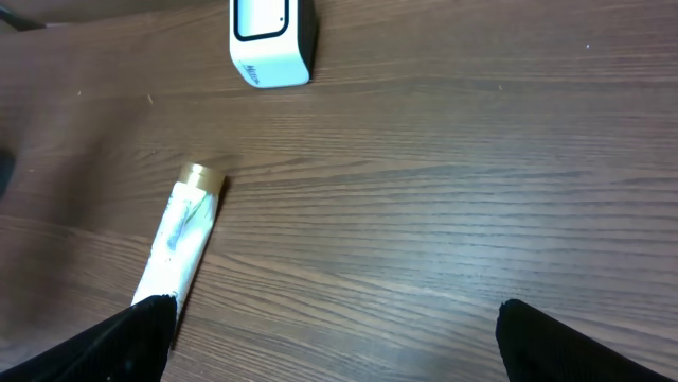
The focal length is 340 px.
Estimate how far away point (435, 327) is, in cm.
30.0
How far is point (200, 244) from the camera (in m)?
0.384
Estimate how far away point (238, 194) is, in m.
0.411
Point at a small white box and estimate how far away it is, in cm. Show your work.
Pixel: (273, 24)
Edge pixels: (230, 44), (315, 44)
Size in the image = 315 - 230 = 85 px
Actual size: about 10.0 cm
Depth = focal length * actual size / size in the image = 340 * 10.0 / 85 = 40.0 cm
